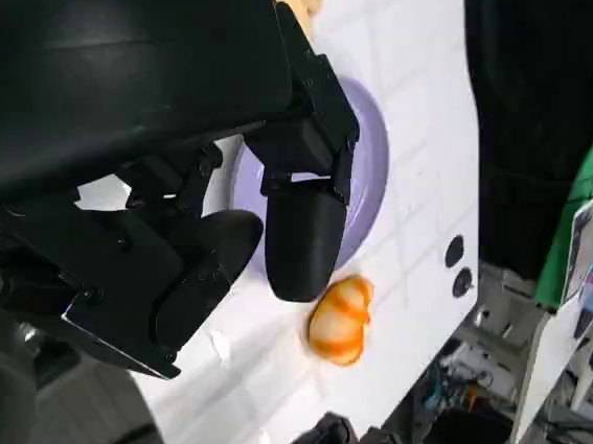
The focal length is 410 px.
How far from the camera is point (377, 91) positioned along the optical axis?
16.88 inches

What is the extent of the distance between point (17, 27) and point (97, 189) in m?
0.232

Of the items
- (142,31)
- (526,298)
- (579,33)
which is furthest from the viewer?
(526,298)

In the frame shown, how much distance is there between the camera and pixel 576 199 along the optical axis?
807 millimetres

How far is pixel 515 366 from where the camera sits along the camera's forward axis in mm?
1285

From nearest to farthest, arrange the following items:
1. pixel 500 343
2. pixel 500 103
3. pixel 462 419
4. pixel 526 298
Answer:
pixel 500 103
pixel 526 298
pixel 500 343
pixel 462 419

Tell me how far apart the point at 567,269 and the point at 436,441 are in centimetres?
213.7

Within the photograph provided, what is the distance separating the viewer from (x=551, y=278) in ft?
3.033

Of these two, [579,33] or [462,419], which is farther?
[462,419]

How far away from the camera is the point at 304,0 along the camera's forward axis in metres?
0.270

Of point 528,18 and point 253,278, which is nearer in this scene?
point 253,278

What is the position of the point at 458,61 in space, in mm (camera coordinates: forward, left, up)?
(522, -208, 208)

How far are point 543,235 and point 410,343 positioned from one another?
1.503 feet

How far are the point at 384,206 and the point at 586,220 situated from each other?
1.955ft

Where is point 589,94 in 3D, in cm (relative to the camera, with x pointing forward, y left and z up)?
(69.3, -50.2, 22.0)

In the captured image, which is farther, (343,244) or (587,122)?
(587,122)

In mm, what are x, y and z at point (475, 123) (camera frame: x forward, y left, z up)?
(600, -263, 145)

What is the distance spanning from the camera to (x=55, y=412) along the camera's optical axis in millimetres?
1051

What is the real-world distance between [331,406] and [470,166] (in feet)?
1.328

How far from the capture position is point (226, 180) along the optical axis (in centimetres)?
32.9

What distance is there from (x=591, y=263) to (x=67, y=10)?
125.3cm

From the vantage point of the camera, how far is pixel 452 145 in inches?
22.44

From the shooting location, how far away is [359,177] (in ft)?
1.420
